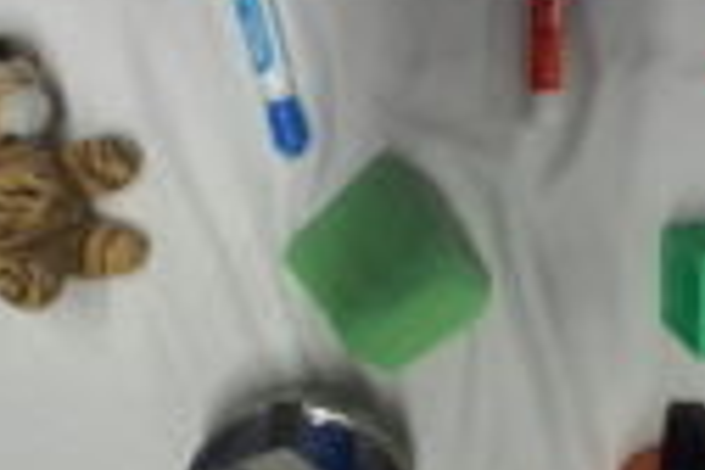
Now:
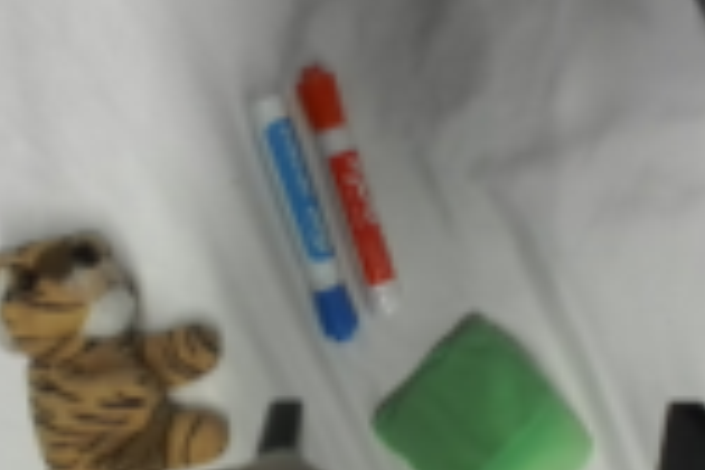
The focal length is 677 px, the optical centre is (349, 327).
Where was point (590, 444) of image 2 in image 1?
[489, 288]
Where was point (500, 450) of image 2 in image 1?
[390, 281]
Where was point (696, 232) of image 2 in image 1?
[619, 84]
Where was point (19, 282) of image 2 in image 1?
out of view
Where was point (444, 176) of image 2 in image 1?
[366, 3]
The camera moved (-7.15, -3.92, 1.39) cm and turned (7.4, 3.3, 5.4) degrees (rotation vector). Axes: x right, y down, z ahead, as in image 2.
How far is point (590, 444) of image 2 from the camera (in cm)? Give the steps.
Match in image 1: (489, 288)
Lens distortion: small
Without the rotation = (489, 288) rotated by (-7.4, -3.3, -5.4) degrees = (449, 364)
Parallax in x = 449 - 590 = -141 px
Pixels from centre = 449 - 349 = 100 px
Depth = (focal length * move right - pixels from centre * move ahead) / parallax = (677 * (-7.15) - 100 * 1.39) / (-141) = (-4840.55 - 139) / (-141) = -4979.55 / (-141) = 35.3 cm
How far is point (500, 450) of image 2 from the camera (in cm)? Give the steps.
Match in image 1: (390, 281)
Lens distortion: small
Without the rotation = (390, 281) rotated by (-7.4, -3.3, -5.4) degrees = (351, 367)
Parallax in x = 351 - 500 = -149 px
Pixels from centre = 351 - 349 = 2 px
Depth = (focal length * move right - pixels from centre * move ahead) / parallax = (677 * (-7.15) - 2 * 1.39) / (-149) = (-4840.55 - 2.78) / (-149) = -4843.33 / (-149) = 32.5 cm
